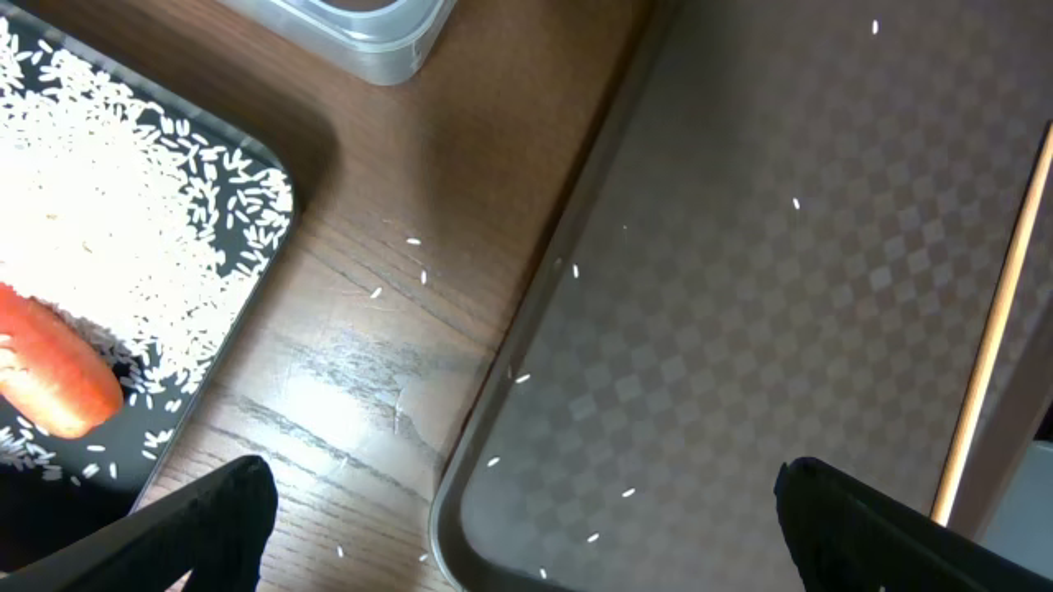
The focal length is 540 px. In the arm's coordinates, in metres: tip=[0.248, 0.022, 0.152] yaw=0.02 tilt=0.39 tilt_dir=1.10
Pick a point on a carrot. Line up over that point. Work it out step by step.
Carrot: pixel (60, 387)
Spot straight below the gripper: (463, 331)
Offset right in the picture: about -0.157 m
Offset up in the picture: about -0.016 m
Picture right, in the arm's axes = (cos(yaw), sin(yaw)) = (cos(0.02), sin(0.02)) = (1.000, 0.020)
Picture up, in the arm's axes = (-sin(yaw), cos(yaw)) = (-0.020, 1.000)
Move = offset right * picture right + offset up * picture up = -0.157 * (1.000, 0.020) + (-0.016) * (-0.020, 1.000) = (-0.157, -0.019) m
Target = tip + move = (0.248, 0.022) + (-0.157, -0.019) = (0.091, 0.003) m
Distance to move = sqrt((-0.157)^2 + (-0.019)^2) = 0.158 m
Lined up before moving (within 0.02 m)? 0.158 >= 0.02, so no
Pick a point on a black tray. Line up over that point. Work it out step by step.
Black tray: pixel (744, 336)
Spot straight below the gripper: (463, 331)
Offset right in the picture: about 0.143 m
Offset up in the picture: about -0.006 m
Picture right, in the arm's axes = (cos(yaw), sin(yaw)) = (cos(0.02), sin(0.02)) = (1.000, 0.020)
Picture up, in the arm's axes = (-sin(yaw), cos(yaw)) = (-0.020, 1.000)
Move = offset right * picture right + offset up * picture up = 0.143 * (1.000, 0.020) + (-0.006) * (-0.020, 1.000) = (0.143, -0.003) m
Target = tip + move = (0.248, 0.022) + (0.143, -0.003) = (0.391, 0.019) m
Distance to move = sqrt(0.143^2 + (-0.003)^2) = 0.143 m
Lined up before moving (within 0.02 m)? 0.143 >= 0.02, so no
